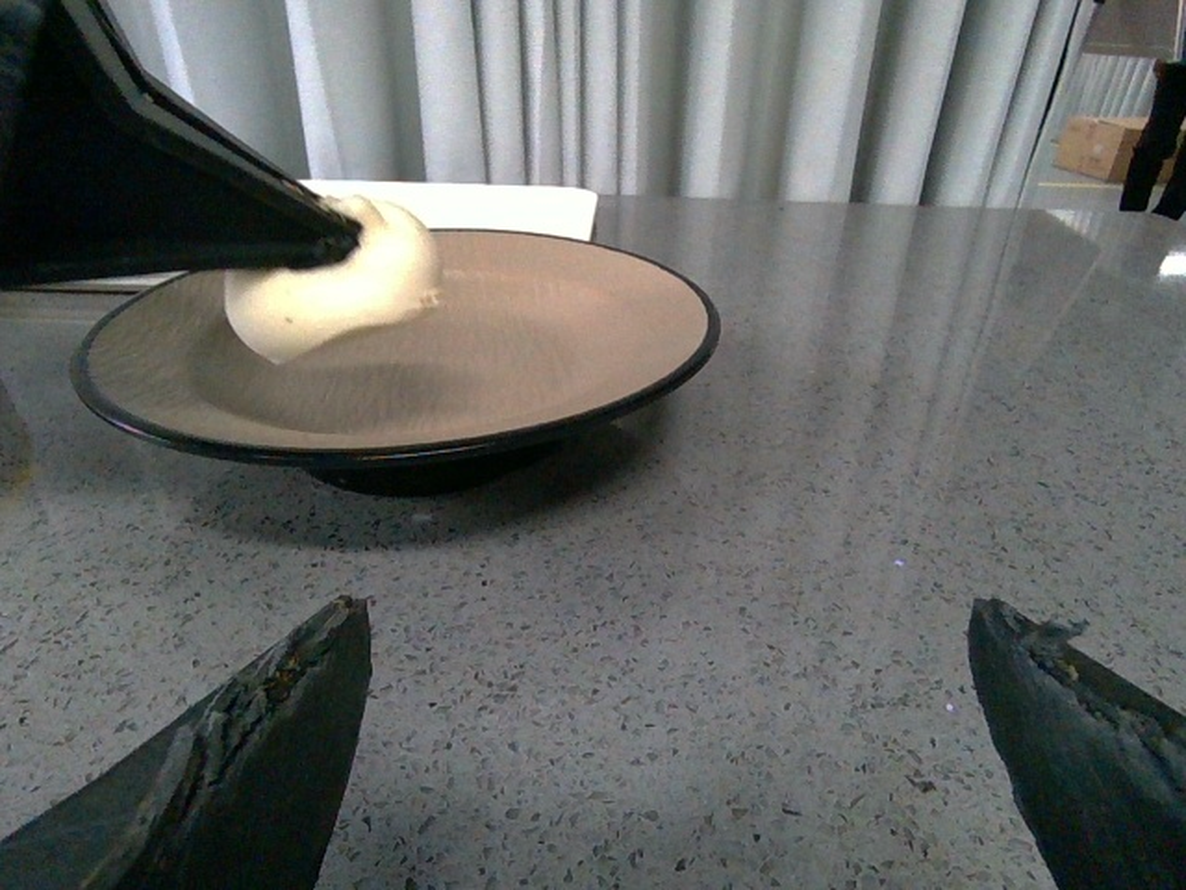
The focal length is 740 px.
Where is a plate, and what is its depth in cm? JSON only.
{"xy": [553, 334], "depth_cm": 31.7}
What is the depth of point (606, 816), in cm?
15.2
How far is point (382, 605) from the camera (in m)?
0.21
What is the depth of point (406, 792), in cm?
15.6
